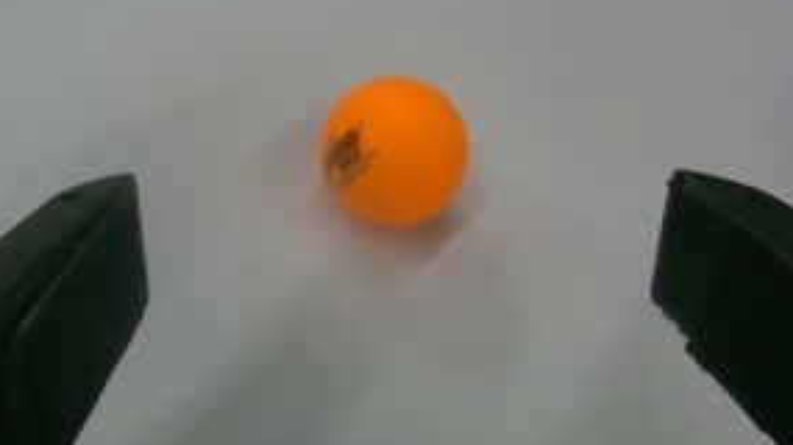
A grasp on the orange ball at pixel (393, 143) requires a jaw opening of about 3.7 cm.
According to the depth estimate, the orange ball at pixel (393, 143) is 14.5 cm from the camera.
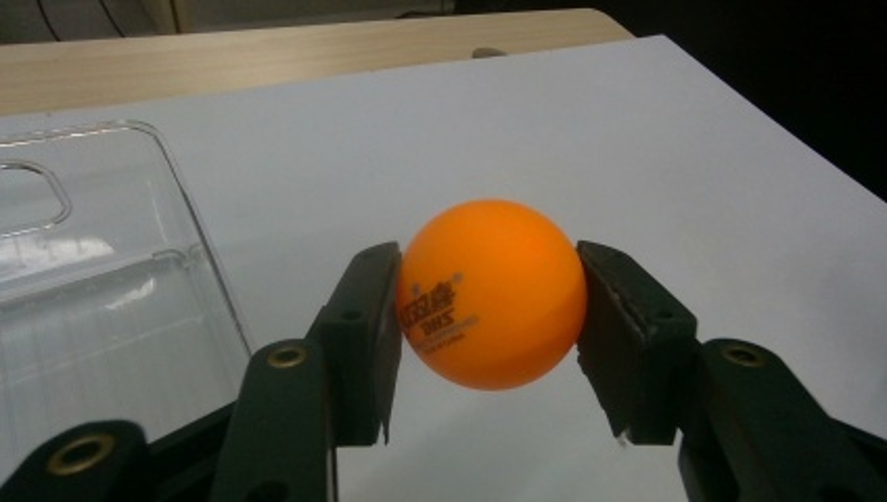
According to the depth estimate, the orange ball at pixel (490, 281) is 7.0 cm from the camera.
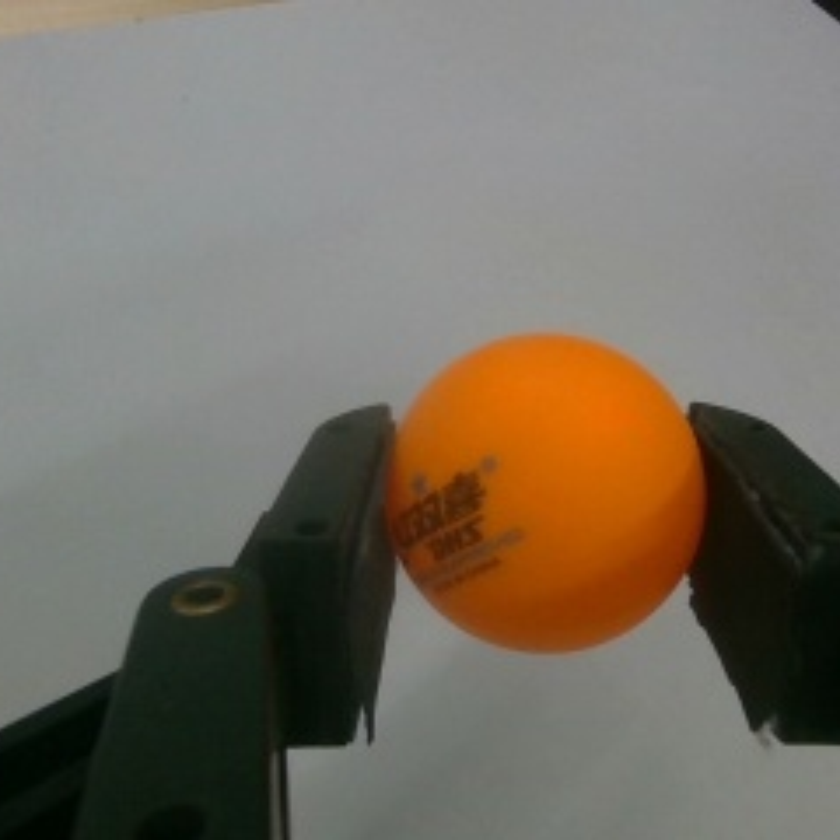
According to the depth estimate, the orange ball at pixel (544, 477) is 7.1 cm from the camera.
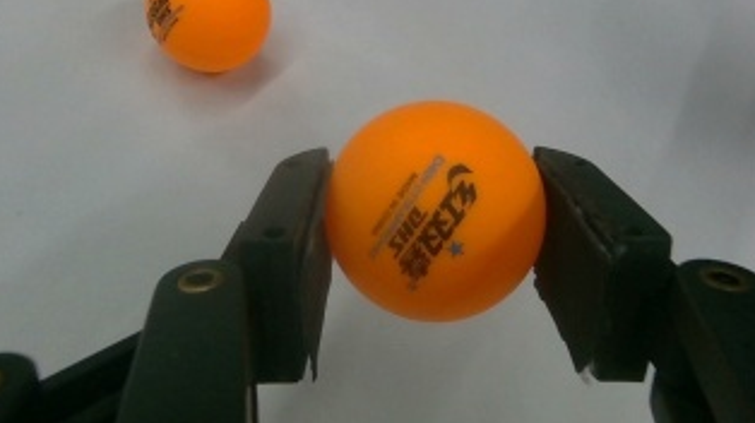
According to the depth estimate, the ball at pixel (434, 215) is 7.0 cm from the camera.
